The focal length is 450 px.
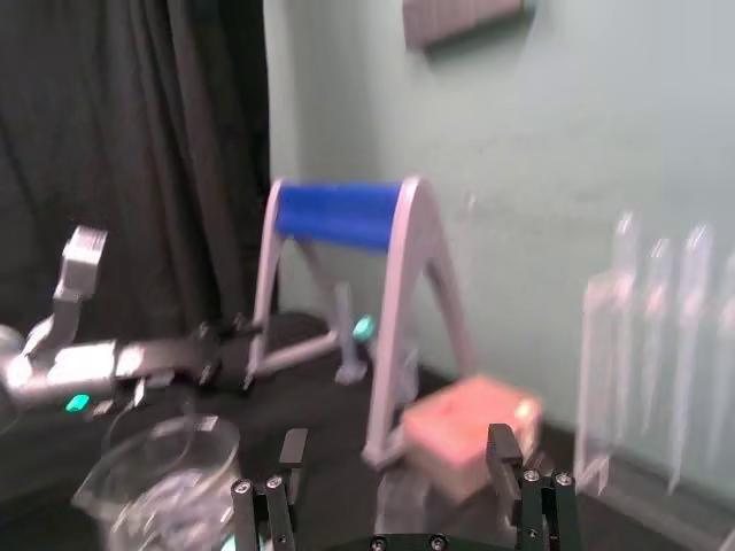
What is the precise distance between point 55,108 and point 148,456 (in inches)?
42.24

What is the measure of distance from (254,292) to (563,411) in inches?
27.03

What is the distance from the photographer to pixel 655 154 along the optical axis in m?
0.593

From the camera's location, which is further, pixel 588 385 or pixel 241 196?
pixel 241 196

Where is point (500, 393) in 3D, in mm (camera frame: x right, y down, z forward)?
(133, 115, 468)

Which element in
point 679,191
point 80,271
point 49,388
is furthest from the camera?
point 679,191

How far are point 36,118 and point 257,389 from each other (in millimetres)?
909

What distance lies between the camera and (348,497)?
1.373 feet

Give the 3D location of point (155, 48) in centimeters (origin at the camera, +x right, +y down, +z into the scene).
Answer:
(-47.0, -50.9, 97.4)

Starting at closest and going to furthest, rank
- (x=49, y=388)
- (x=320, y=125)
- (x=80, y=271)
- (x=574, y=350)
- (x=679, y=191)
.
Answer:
(x=80, y=271) < (x=49, y=388) < (x=679, y=191) < (x=574, y=350) < (x=320, y=125)

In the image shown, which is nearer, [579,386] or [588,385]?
[588,385]

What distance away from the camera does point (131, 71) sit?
1.052m

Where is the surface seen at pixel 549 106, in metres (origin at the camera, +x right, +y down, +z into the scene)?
(0.275, -0.274, 0.697)

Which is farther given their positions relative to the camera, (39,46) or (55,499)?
(39,46)

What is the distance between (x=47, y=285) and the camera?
1.119 meters

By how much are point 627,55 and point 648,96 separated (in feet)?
0.207

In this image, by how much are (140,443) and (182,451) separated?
0.030m

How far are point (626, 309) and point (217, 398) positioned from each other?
509 mm

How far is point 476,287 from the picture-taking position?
913 mm

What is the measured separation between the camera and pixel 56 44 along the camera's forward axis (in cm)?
102.7

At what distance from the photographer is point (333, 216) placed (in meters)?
0.535

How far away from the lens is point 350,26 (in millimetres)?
1032

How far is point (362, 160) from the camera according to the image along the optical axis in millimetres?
1121
